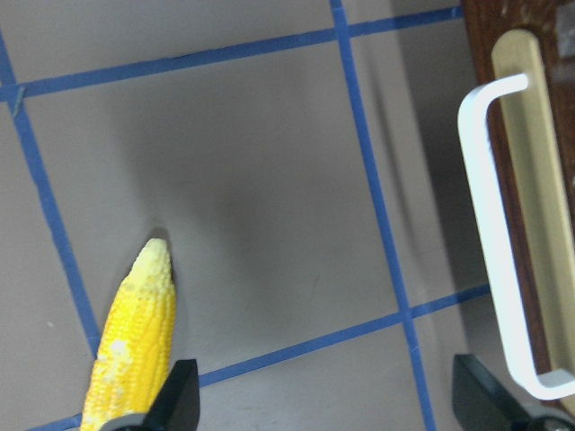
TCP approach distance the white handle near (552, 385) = 0.051 metres
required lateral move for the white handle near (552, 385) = right
